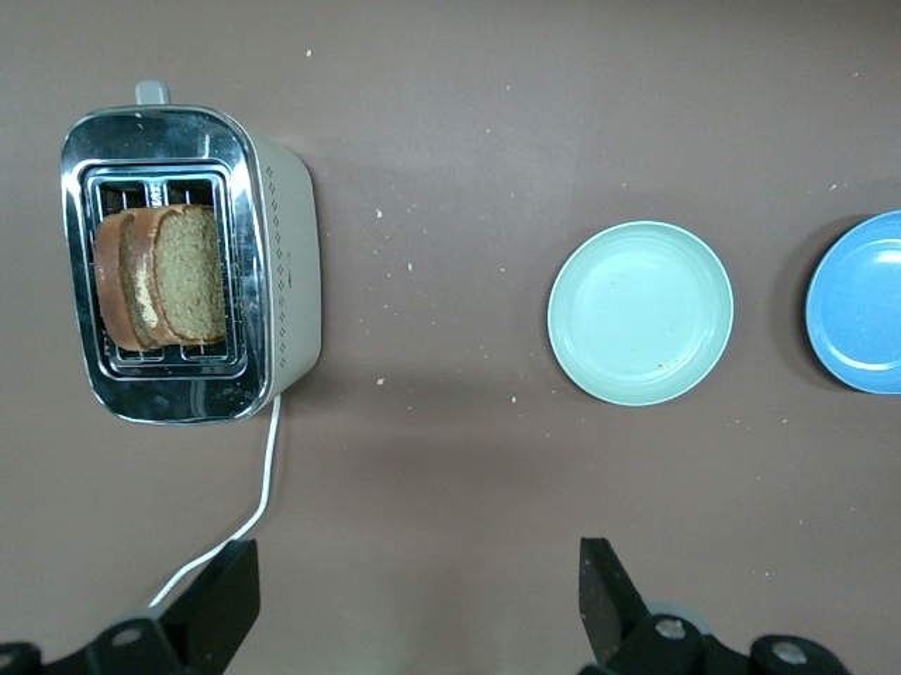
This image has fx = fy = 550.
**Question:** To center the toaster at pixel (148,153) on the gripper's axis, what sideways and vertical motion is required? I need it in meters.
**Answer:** left: 0.219, then up: 0.183

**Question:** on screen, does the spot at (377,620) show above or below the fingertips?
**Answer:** below

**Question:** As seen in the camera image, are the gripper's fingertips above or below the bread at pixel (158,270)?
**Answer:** below

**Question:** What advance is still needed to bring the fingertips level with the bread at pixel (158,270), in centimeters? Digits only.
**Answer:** 22.4

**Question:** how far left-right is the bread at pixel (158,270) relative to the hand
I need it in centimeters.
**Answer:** left: 19.8

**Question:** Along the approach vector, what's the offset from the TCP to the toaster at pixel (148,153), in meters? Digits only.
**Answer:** 0.257

